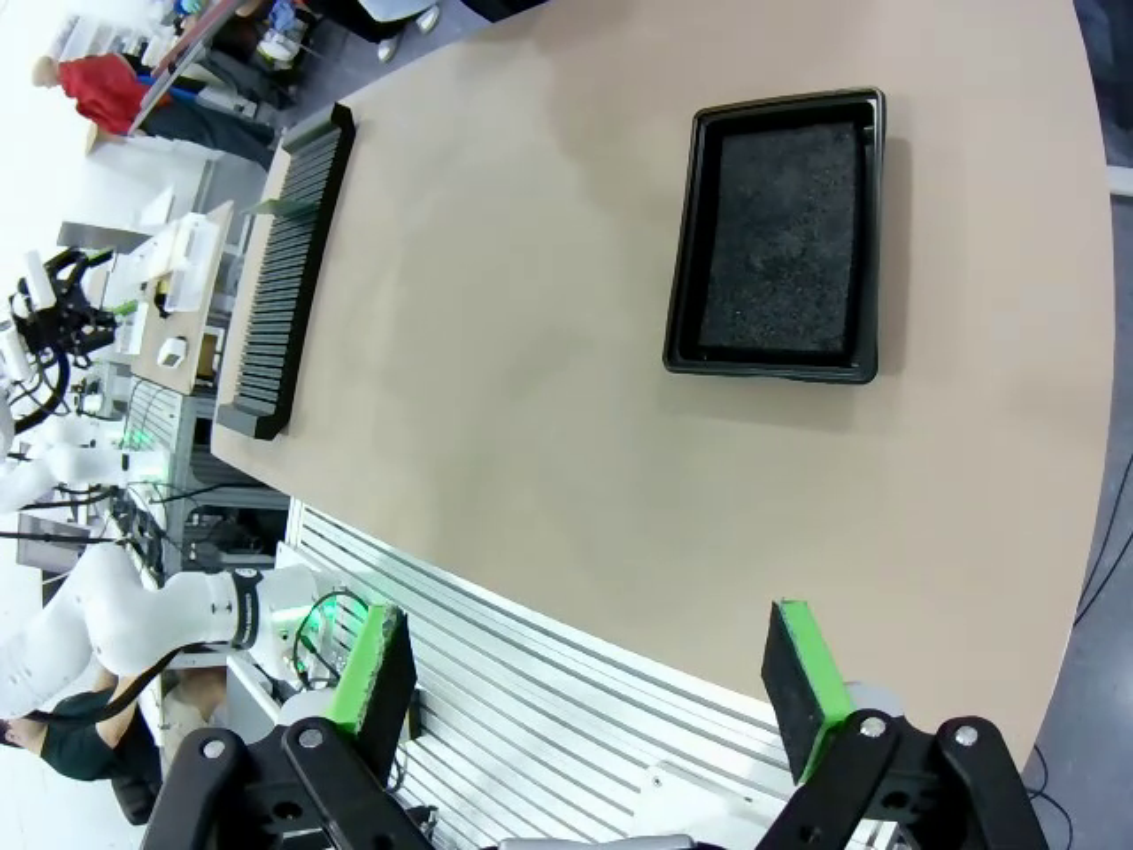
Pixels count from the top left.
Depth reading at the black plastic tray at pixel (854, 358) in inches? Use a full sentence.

The black plastic tray at pixel (854, 358) appears at a camera distance of 12.9 inches.

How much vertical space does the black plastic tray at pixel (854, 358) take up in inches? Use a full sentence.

The black plastic tray at pixel (854, 358) rises 1.3 inches from the table.

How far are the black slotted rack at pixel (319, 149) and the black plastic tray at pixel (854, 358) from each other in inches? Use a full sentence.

In the real scene, the black slotted rack at pixel (319, 149) and the black plastic tray at pixel (854, 358) are separated by 32.1 inches, point to point.

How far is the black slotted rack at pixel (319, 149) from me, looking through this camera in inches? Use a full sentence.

The black slotted rack at pixel (319, 149) is at a depth of 32.4 inches.

